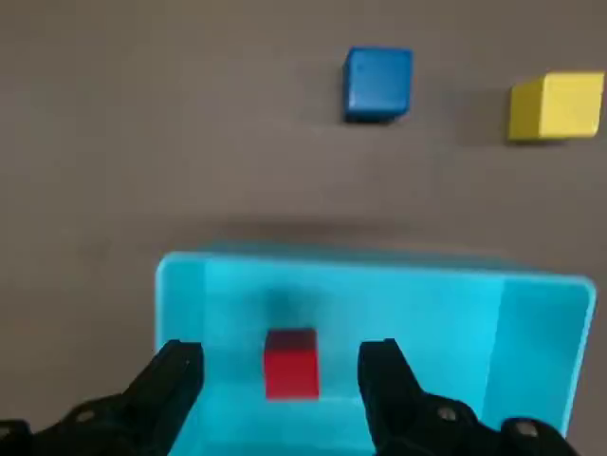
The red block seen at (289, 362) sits 32 centimetres from the camera.
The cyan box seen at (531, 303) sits 33 centimetres from the camera.
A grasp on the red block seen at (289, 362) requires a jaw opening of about 5 centimetres.
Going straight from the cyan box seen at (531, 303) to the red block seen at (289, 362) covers 22 centimetres.
